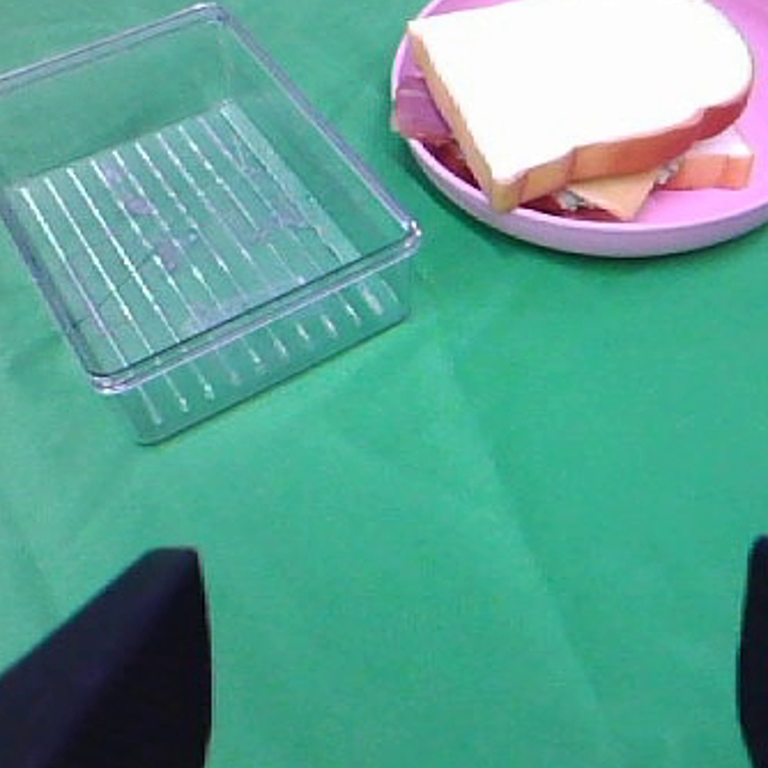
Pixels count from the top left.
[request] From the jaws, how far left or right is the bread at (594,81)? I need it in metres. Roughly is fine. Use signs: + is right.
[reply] 0.06
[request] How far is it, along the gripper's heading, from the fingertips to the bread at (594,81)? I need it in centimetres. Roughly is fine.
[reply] 39
